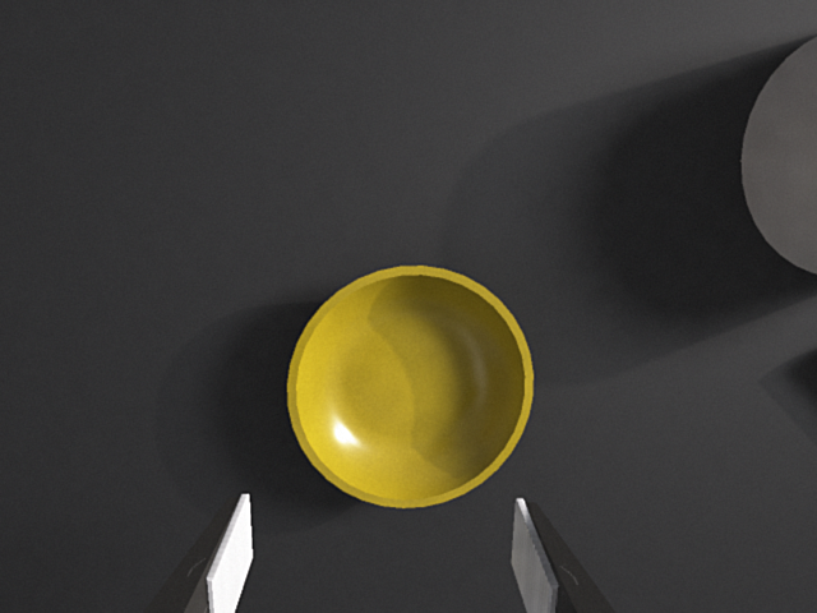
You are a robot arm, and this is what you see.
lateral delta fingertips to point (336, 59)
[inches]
left 0.7

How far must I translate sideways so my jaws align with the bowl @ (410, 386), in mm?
right 10

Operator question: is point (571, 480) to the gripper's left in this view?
no

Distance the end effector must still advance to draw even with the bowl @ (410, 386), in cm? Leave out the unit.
7.9

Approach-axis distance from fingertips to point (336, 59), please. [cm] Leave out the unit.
9.2

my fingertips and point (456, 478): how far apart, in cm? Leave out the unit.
7.6

